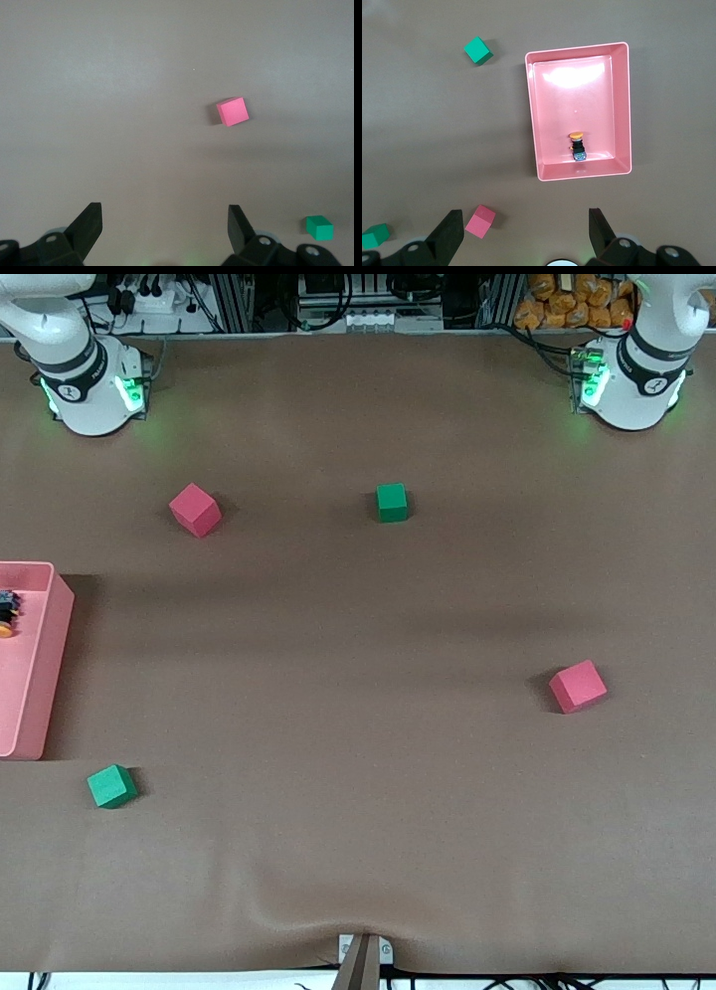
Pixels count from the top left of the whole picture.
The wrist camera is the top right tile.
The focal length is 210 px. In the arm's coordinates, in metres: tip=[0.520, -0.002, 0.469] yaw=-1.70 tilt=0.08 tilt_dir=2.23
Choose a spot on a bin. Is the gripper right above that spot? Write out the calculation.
Bin: at (626, 111)
Spot straight below the gripper: (544, 126)
Offset right in the image ≈ 0.208 m
Offset up in the image ≈ 0.046 m
Image right, in the arm's axes = (cos(yaw), sin(yaw)) = (cos(-1.70), sin(-1.70)) = (-0.129, -0.992)
Image up, in the arm's axes = (-sin(yaw), cos(yaw)) = (0.992, -0.129)
Move = offset right × image right + offset up × image up = 0.208 × (-0.129, -0.992) + 0.046 × (0.992, -0.129) = (0.019, -0.212) m
Goal = tip + move = (0.520, -0.002) + (0.019, -0.212) = (0.539, -0.214) m
Length of the move = √(0.019² + (-0.212)²) = 0.213 m
Lined up (within 0.02 m)? 0.213 ≥ 0.02, so no
